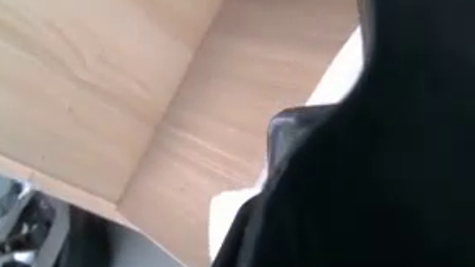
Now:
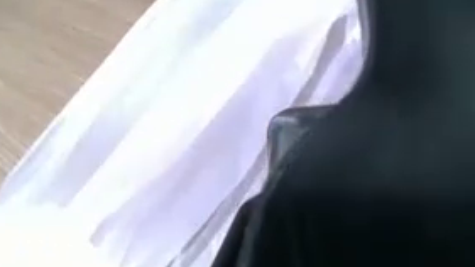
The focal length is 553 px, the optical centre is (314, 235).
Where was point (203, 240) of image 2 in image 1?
hidden
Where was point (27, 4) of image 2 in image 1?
[241, 72]
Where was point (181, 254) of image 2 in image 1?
hidden
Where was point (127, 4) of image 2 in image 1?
[318, 58]
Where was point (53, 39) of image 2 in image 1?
[263, 92]
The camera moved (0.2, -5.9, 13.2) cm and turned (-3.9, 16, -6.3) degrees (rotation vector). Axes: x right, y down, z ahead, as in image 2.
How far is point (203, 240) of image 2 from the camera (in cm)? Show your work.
Match in image 1: hidden, so can't triangulate
Depth ~ 30.5 cm
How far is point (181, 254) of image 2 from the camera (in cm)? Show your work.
Match in image 1: hidden, so can't triangulate
Depth ~ 30.2 cm
